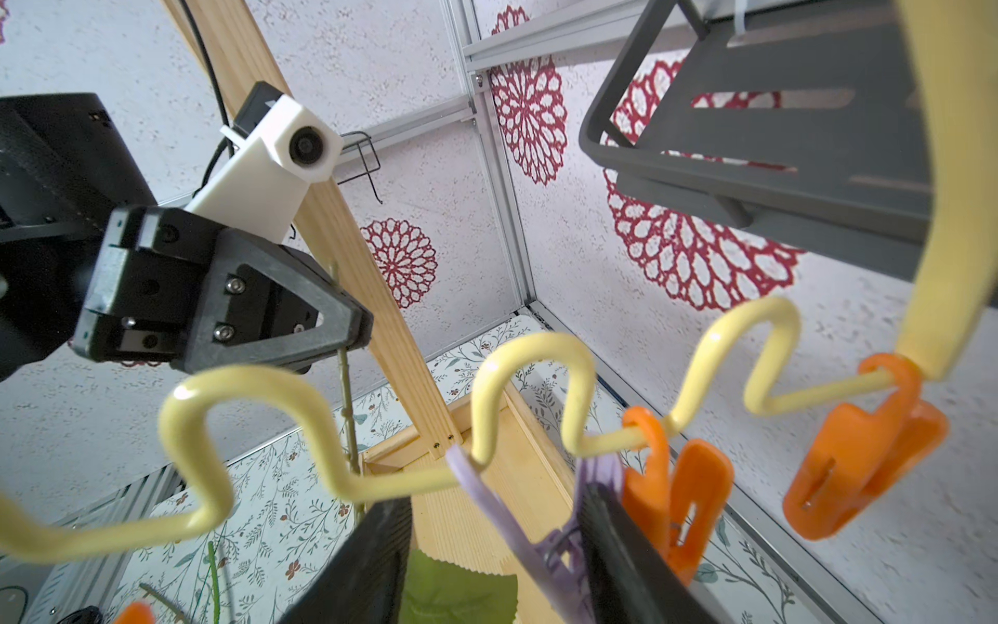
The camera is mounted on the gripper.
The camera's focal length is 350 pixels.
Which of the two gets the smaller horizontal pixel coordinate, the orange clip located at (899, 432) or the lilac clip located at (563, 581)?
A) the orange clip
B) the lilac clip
B
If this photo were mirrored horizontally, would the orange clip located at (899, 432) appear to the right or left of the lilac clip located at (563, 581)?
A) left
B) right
A
